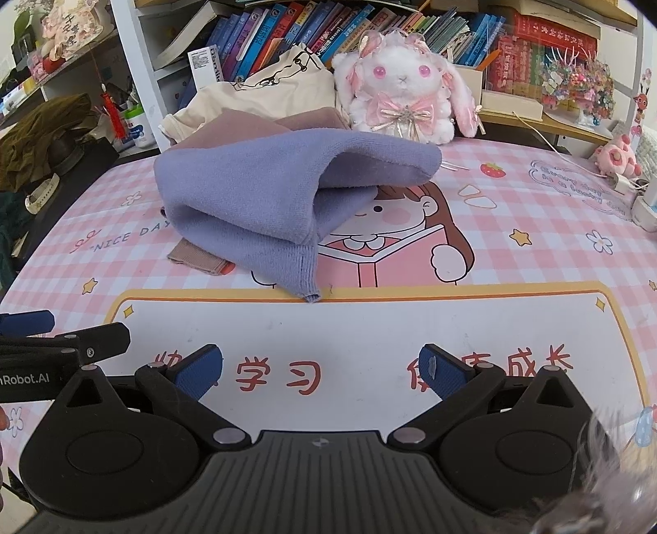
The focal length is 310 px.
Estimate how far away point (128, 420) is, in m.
0.053
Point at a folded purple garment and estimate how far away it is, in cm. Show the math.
Pixel: (263, 197)
Edges: (293, 131), (318, 299)
Apparent span = sqrt((318 - 293)**2 + (299 - 131)**2) = 170 px
Real span ~ 13.7 cm
Distance = focal length * real span / apparent span = 310 * 13.7 / 170 = 25.0 cm
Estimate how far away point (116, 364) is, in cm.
21.7
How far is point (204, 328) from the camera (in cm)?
23.6
